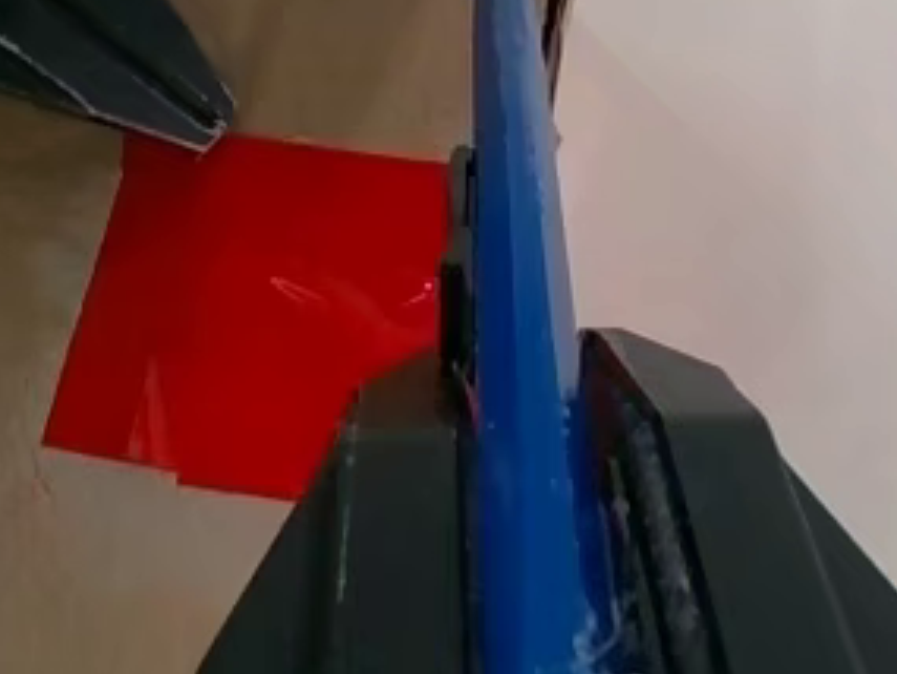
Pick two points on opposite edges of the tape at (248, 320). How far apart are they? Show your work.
True span ≈ 4.5 cm
Endpoints: (226, 489), (273, 139)
Span in pixels = √((273 - 226)² + (489 - 139)²) = 353 px
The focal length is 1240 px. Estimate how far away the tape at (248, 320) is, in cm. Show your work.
Distance = focal length × true span / span in pixels = 1240 × 4.5 / 353 = 15.8 cm
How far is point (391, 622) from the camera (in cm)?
6.3
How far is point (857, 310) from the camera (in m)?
0.208
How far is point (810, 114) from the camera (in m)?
0.215
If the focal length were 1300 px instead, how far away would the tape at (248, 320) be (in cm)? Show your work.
Distance = focal length × true span / span in pixels = 1300 × 4.5 / 353 = 16.6 cm
